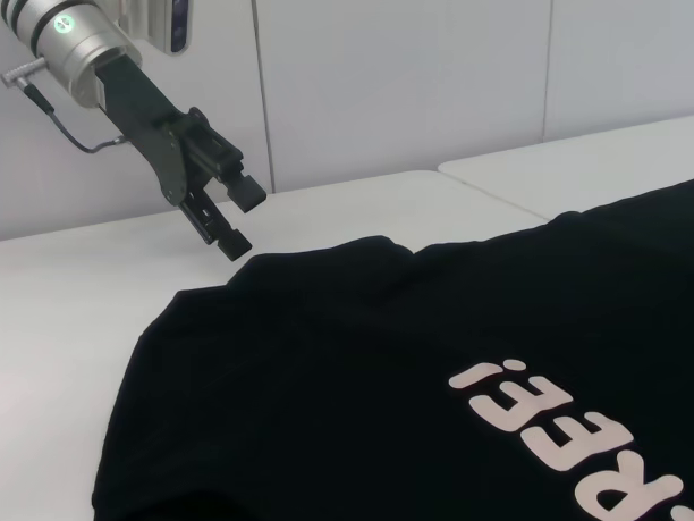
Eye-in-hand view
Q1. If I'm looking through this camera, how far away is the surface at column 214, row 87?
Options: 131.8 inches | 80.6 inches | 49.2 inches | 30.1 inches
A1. 30.1 inches

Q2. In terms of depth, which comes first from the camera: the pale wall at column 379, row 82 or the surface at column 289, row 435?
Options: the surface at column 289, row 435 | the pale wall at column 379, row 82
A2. the surface at column 289, row 435

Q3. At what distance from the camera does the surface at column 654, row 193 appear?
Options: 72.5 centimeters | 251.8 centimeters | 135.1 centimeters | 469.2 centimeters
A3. 72.5 centimeters

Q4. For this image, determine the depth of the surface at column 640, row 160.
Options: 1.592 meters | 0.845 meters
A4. 0.845 meters

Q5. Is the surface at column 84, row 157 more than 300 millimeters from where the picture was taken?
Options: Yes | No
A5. Yes

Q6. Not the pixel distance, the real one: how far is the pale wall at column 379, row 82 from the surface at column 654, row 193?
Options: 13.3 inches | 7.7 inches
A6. 13.3 inches

